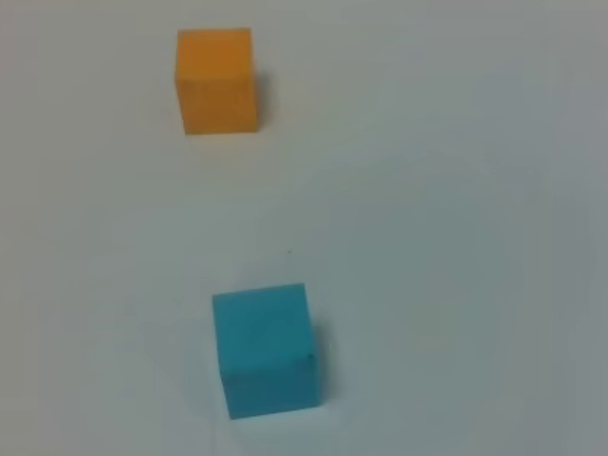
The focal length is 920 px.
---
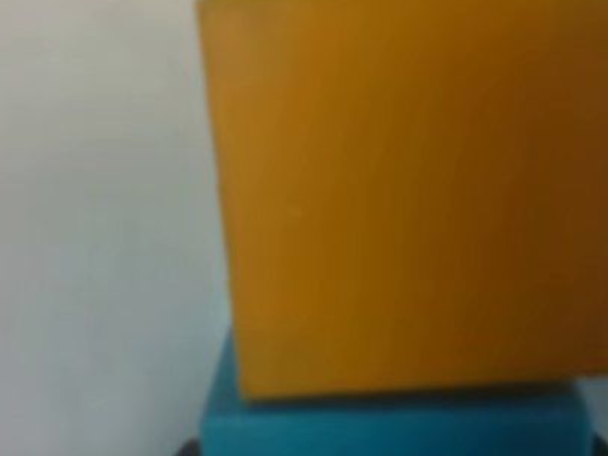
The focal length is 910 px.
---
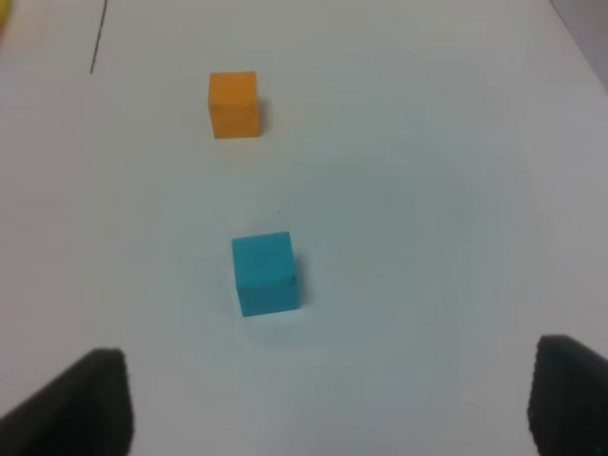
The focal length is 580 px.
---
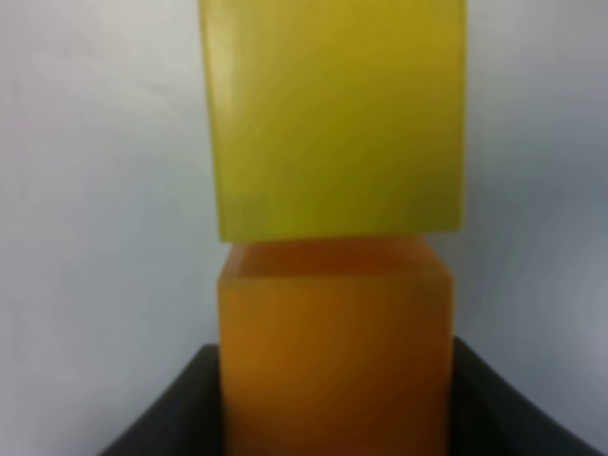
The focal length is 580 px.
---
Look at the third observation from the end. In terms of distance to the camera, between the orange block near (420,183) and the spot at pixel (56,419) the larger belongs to the spot at pixel (56,419).
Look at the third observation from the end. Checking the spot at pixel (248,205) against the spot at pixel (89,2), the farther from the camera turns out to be the spot at pixel (89,2).
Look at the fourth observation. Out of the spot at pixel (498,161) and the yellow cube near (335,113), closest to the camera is the yellow cube near (335,113).
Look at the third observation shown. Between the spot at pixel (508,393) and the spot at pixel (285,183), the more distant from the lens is the spot at pixel (285,183).
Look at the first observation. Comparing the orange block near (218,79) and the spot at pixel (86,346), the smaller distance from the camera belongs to the spot at pixel (86,346).
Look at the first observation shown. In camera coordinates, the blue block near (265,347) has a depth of 35.8 centimeters.
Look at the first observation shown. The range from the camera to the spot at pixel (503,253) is 45.1 centimeters.
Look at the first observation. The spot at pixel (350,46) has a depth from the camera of 56.0 centimeters.
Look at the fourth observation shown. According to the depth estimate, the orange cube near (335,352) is 9.9 centimeters from the camera.
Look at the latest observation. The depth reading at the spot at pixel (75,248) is 12.9 centimeters.
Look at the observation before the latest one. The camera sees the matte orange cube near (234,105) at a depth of 47.6 centimeters.
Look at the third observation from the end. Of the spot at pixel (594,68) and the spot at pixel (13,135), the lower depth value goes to the spot at pixel (594,68).
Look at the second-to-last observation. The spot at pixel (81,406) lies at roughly 9.6 centimeters from the camera.
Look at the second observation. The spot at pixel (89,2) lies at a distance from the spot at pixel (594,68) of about 6.7 centimeters.
